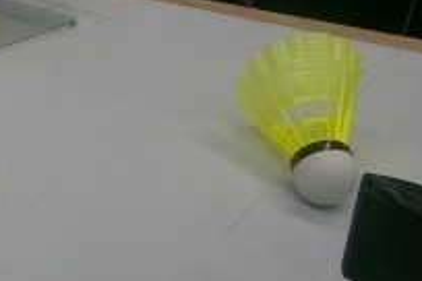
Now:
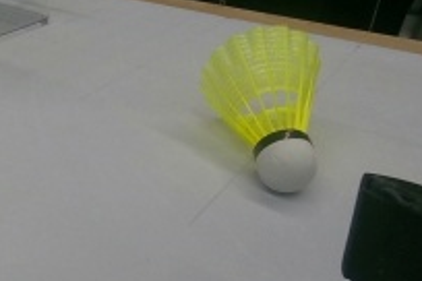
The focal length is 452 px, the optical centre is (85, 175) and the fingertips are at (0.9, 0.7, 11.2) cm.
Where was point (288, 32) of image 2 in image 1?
[329, 39]
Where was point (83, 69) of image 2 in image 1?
[113, 72]
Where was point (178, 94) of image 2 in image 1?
[210, 99]
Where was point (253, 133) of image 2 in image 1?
[290, 142]
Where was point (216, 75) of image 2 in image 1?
[251, 82]
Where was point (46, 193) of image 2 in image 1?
[74, 199]
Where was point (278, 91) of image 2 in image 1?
[317, 100]
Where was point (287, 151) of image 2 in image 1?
[327, 162]
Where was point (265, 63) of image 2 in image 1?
[305, 70]
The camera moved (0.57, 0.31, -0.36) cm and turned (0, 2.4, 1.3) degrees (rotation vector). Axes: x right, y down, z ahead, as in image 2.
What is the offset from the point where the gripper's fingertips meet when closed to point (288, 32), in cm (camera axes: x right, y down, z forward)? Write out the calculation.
Same point in image 1: (329, 39)
Lens distortion: small
With the camera's turn undone = (329, 39) rotated by (0, -2.4, -1.3) degrees = (302, 37)
Shift in x = 302 - 288 = 14 px
Pixels from centre = 302 - 85 = 217 px
Depth = (focal length * move right - pixels from centre * move ahead) / shift = (452 * 0.57 - 217 * (-0.36)) / 14 = (257.64 - (-78.12)) / 14 = 335.76 / 14 = 24.0 cm
Right of the camera: about 10.9 cm
Down from the camera: about -7.7 cm
From the fingertips = (right, down, depth) - fingertips = (10.9, -7.7, 24.0) - (0.9, 0.7, 11.2) = (10.0, -8.4, 12.8) cm
Between the fingers? no
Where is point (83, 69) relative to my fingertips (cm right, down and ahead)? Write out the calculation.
Same point in image 1: (113, 72)
Lens distortion: small
With the camera's turn undone = (113, 72) rotated by (0, -2.4, -1.3) degrees = (92, 72)
Shift in x = 92 - 83 = 9 px, too small to triangulate
Estimated depth: about 34.5 cm
Right of the camera = (x - centre x) * depth / focal length = (83 - 85) * 34.5 / 452 = -0.2 cm
Down from the camera = (y - centre y) * depth / focal length = (69 - 175) * 34.5 / 452 = -8.1 cm
From the fingertips = (right, down, depth) - fingertips = (-0.2, -8.1, 34.5) - (0.9, 0.7, 11.2) = (-1.1, -8.8, 23.3) cm
Between the fingers? no
